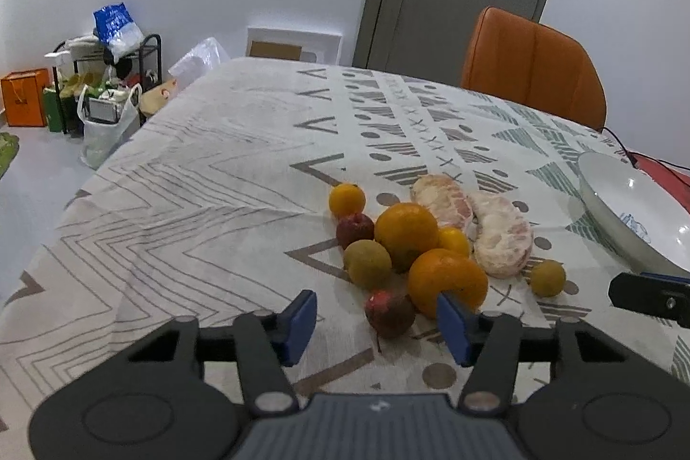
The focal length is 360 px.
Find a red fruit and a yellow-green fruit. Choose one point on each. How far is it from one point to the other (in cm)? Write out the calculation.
Red fruit: at (354, 227), depth ≈ 21.1 cm
Yellow-green fruit: at (367, 264), depth ≈ 18.8 cm
Difference across the image ≈ 2.1 cm
Depth difference = 21.1 - 18.8 = 2.3 cm
Total distance = √(difference across the image² + depth difference²) = √(2.1² + 2.3²) = 3.1 cm
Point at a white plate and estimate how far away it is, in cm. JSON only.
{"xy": [654, 231], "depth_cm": 33.0}
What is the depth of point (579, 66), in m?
0.792
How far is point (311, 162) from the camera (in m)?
0.274
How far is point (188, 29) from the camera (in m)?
1.379
